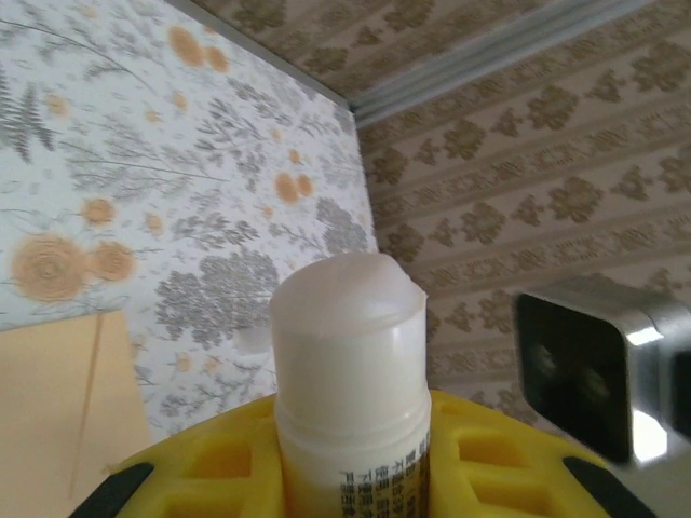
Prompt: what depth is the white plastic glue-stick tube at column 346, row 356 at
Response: 2.1 in

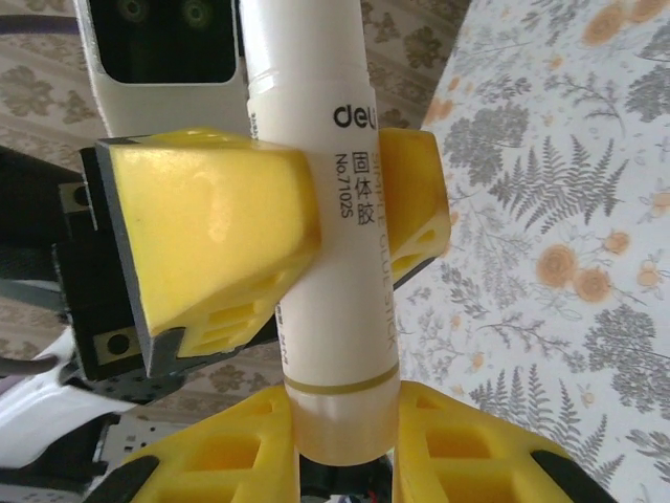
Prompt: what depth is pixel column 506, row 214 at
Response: 17.7 in

